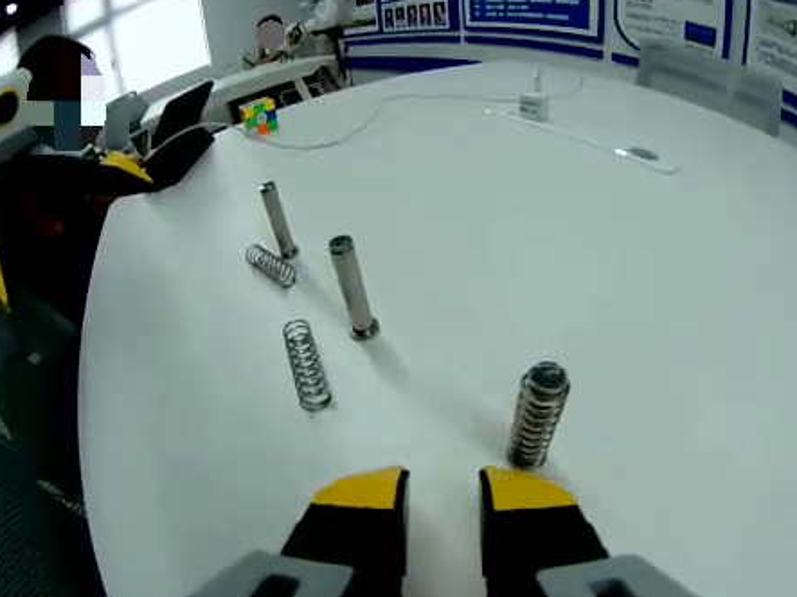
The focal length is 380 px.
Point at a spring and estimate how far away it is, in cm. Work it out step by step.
Location: (538, 410)
Edges: (515, 410), (558, 420)
Apparent span = √((558 − 515)² + (420 − 410)²) = 44 px
Actual span ≈ 1.4 cm
Depth = focal length × actual span / apparent span = 380 × 1.4 / 44 = 12.1 cm
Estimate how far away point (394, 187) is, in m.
0.331
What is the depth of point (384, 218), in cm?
29.1
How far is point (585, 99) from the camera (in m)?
0.609
